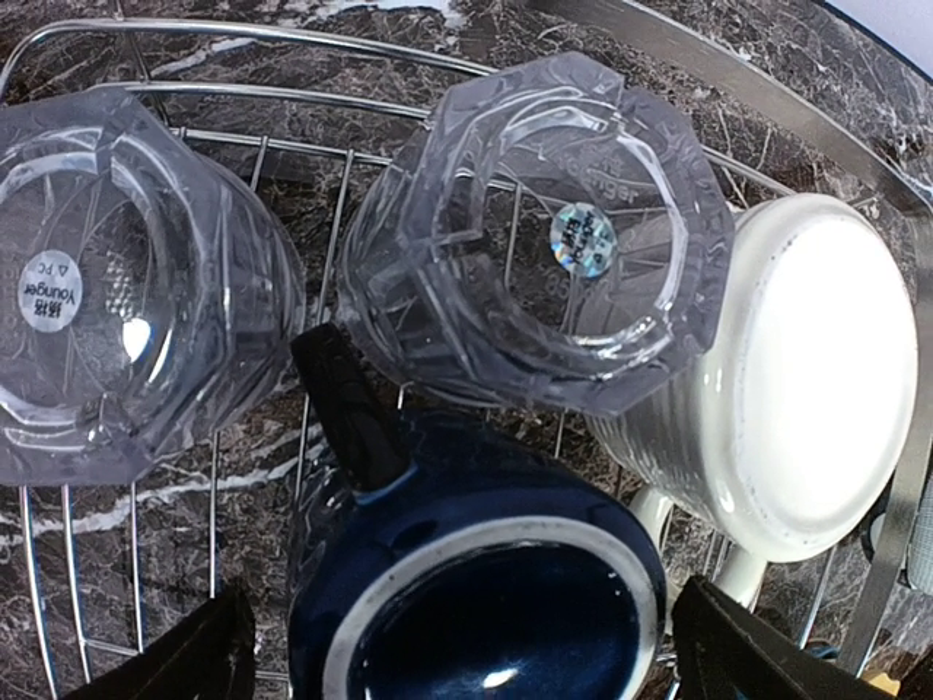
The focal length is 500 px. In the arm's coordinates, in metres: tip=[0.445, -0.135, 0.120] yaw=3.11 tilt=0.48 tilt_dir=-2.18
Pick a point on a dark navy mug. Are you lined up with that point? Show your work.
Dark navy mug: pixel (461, 569)
Spot straight below the gripper: (466, 617)
Error right in the image ≈ -0.004 m
Error up in the image ≈ 0.017 m
Image right, in the arm's axes = (cos(yaw), sin(yaw)) = (cos(3.11), sin(3.11)) = (-1.000, 0.032)
Image up, in the arm's axes = (-sin(yaw), cos(yaw)) = (-0.032, -1.000)
Move = error right × image right + error up × image up = -0.004 × (-1.000, 0.032) + 0.017 × (-0.032, -1.000) = (0.003, -0.017) m
Goal = tip + move = (0.445, -0.135) + (0.003, -0.017) = (0.448, -0.152) m
Length of the move = √(0.003² + (-0.017)²) = 0.017 m
Lined up (within 0.02 m)? 0.017 < 0.02, so yes
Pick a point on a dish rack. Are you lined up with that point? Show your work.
Dish rack: pixel (633, 22)
Spot straight below the gripper: (466, 617)
Error right in the image ≈ 0.038 m
Error up in the image ≈ 0.126 m
Image right, in the arm's axes = (cos(yaw), sin(yaw)) = (cos(3.11), sin(3.11)) = (-1.000, 0.032)
Image up, in the arm's axes = (-sin(yaw), cos(yaw)) = (-0.032, -1.000)
Move = error right × image right + error up × image up = 0.038 × (-1.000, 0.032) + 0.126 × (-0.032, -1.000) = (-0.042, -0.125) m
Goal = tip + move = (0.445, -0.135) + (-0.042, -0.125) = (0.403, -0.260) m
Length of the move = √((-0.042)² + (-0.125)²) = 0.132 m
Lined up (within 0.02 m)? 0.132 ≥ 0.02, so no
